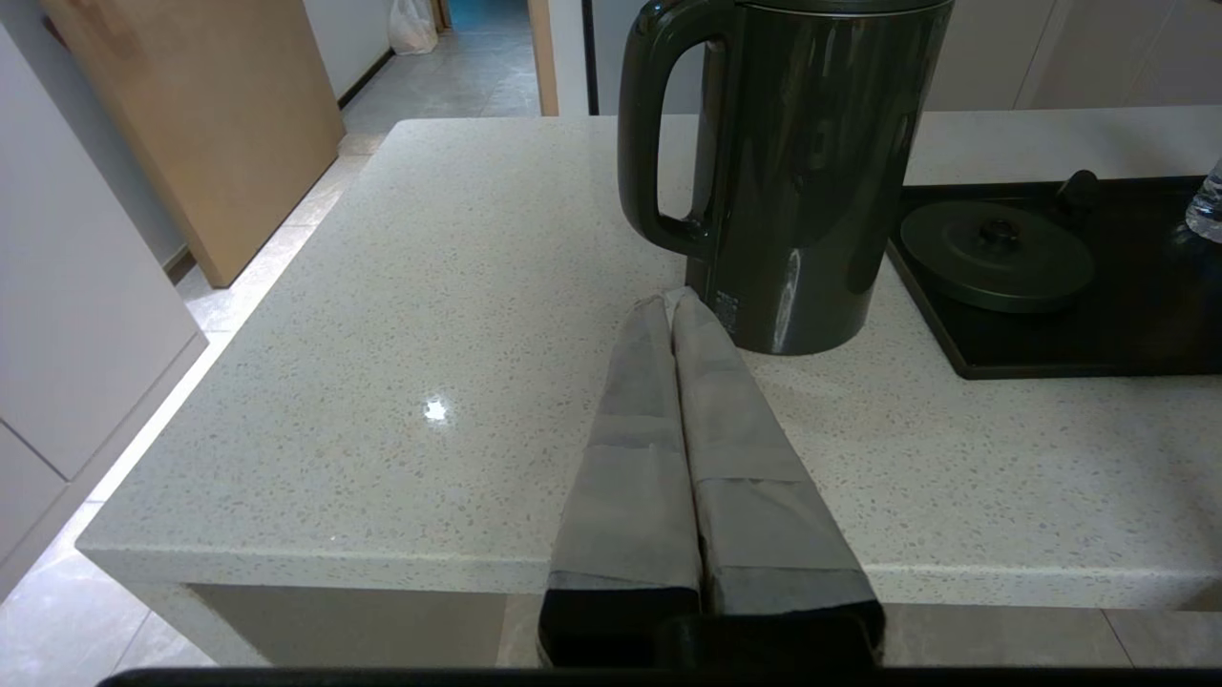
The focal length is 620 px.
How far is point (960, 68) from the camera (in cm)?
183.4
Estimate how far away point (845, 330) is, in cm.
45.1
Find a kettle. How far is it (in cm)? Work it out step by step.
Location: (803, 171)
Endpoints: (618, 177), (904, 177)
Size in the image = 904 - 618 = 286 px
Real size ≈ 17.2 cm
Distance = focal length * real size / size in the image = 620 * 17.2 / 286 = 37.3 cm
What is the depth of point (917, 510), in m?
0.353
